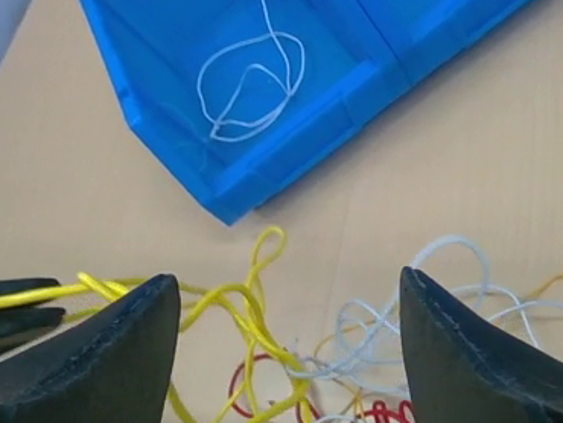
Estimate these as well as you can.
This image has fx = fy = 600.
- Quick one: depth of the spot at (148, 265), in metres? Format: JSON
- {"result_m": 0.46}
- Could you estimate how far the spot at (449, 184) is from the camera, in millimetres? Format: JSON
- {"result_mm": 363}
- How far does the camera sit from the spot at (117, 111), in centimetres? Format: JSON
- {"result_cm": 57}
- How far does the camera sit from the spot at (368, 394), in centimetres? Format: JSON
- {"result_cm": 33}
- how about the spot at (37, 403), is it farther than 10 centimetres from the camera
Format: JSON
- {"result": false}
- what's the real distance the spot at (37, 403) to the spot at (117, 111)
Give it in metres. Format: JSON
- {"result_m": 0.52}
